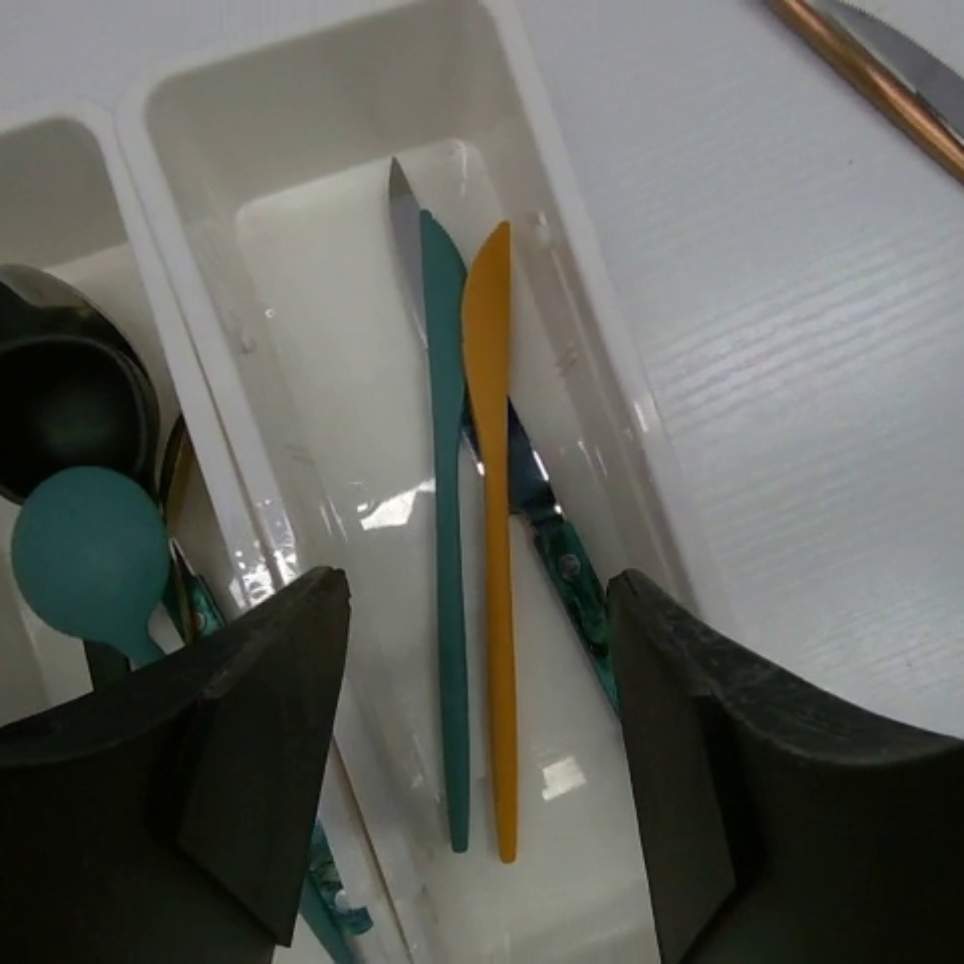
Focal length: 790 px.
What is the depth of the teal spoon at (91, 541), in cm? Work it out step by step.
Physical size ≈ 4.4 cm
Opposite edges: (91, 468), (91, 639)
Size in pixels = 639 − 468 = 171 px
Depth = focal length × physical size ÷ size in pixels = 790 × 4.4 ÷ 171 = 20.3 cm
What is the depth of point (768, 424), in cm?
24.8
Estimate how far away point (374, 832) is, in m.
0.18
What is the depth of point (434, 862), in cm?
23.5
